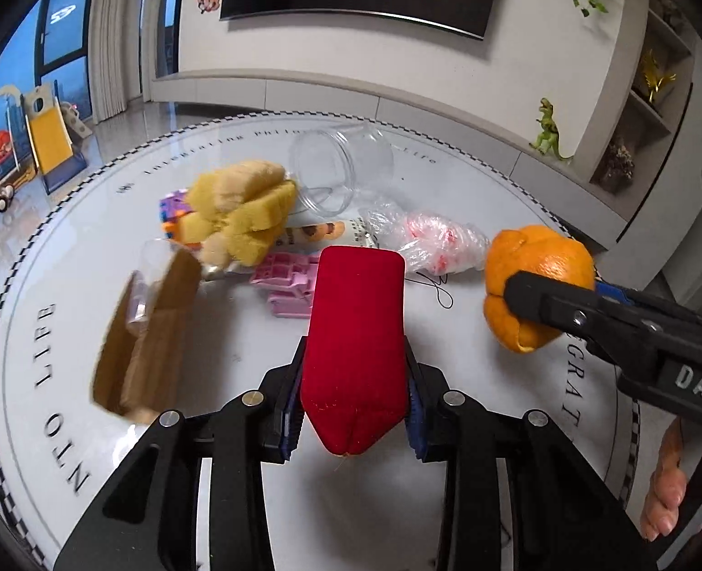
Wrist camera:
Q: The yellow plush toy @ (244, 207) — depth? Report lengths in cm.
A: Approx. 12.6 centimetres
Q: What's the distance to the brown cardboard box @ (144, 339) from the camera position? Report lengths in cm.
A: Approx. 10.4 centimetres
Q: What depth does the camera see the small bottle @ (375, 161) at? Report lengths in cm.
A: Approx. 20.8 centimetres
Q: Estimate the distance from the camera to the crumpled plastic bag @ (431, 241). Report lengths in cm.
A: Approx. 20.5 centimetres
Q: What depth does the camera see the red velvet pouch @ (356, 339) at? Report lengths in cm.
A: Approx. 8.7 centimetres
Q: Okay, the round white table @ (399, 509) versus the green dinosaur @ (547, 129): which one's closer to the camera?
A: The round white table
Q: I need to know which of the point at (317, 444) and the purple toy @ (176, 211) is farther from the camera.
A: The purple toy @ (176, 211)
